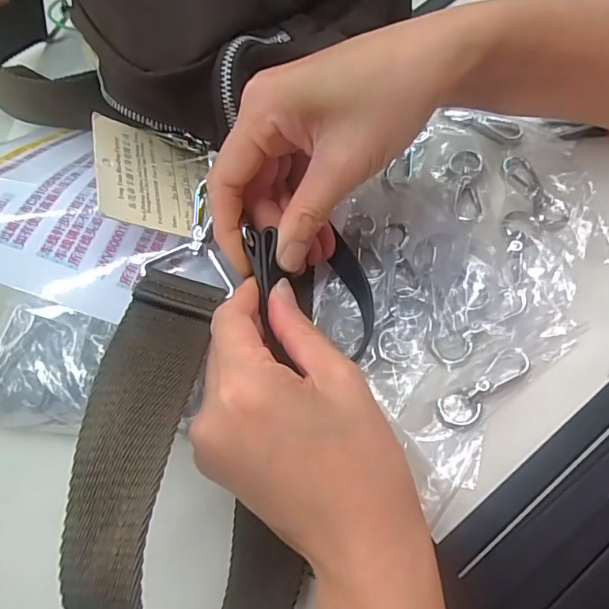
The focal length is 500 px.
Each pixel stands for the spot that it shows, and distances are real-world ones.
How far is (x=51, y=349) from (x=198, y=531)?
0.391 ft

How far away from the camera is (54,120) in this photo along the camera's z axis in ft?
1.115

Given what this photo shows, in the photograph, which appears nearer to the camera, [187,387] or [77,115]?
[187,387]

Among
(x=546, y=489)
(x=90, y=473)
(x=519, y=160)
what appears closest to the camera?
(x=90, y=473)

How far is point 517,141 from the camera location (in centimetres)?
33.7

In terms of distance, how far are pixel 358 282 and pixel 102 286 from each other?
5.28 inches

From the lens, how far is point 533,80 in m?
0.254

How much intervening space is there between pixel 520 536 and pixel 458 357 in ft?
0.297

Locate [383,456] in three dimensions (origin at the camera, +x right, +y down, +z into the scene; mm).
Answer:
(30, 57, 190)

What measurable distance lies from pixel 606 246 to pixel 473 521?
0.591 ft

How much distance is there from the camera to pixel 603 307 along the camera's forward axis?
287mm

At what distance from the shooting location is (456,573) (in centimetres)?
22.6

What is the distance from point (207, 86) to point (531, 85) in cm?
16.3

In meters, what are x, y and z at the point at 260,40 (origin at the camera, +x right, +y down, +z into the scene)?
(-0.022, -0.131, 0.251)

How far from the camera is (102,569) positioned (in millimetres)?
166

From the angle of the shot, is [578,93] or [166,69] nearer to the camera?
[166,69]

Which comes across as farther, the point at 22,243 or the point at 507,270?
the point at 507,270

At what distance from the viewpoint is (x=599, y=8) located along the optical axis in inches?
10.16

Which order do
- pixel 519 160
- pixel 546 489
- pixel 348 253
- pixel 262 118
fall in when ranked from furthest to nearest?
pixel 519 160, pixel 348 253, pixel 546 489, pixel 262 118

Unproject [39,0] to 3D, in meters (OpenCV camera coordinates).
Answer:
(-0.199, -0.229, 0.379)

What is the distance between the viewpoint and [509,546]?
235 mm

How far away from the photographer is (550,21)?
243 mm

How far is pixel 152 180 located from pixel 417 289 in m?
0.155
